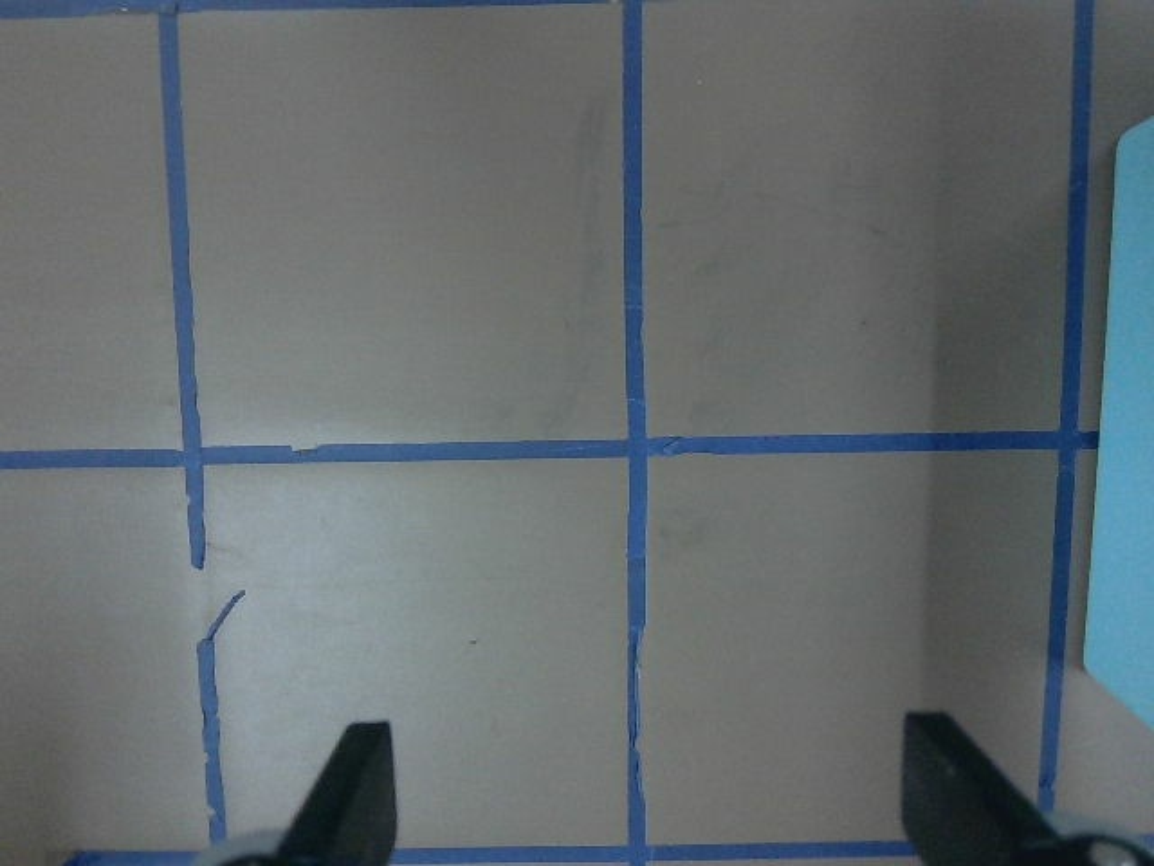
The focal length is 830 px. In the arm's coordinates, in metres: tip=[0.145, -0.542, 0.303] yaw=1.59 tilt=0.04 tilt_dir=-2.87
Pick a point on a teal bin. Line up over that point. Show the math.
Teal bin: at (1122, 396)
Going straight down, the gripper lands at: (610, 507)
Gap right in the picture ≈ 0.267 m
Gap up in the picture ≈ 0.059 m
Picture right, in the arm's axes = (cos(yaw), sin(yaw)) = (cos(1.59), sin(1.59)) = (-0.019, 1.000)
Picture up, in the arm's axes = (-sin(yaw), cos(yaw)) = (-1.000, -0.019)
Move = gap right × picture right + gap up × picture up = 0.267 × (-0.019, 1.000) + 0.059 × (-1.000, -0.019) = (-0.064, 0.266) m
New position = tip + move = (0.145, -0.542) + (-0.064, 0.266) = (0.081, -0.276) m
Distance to move = √((-0.064)² + 0.266²) = 0.274 m
Lined up already (within 0.02 m)? 0.274 ≥ 0.02, so no
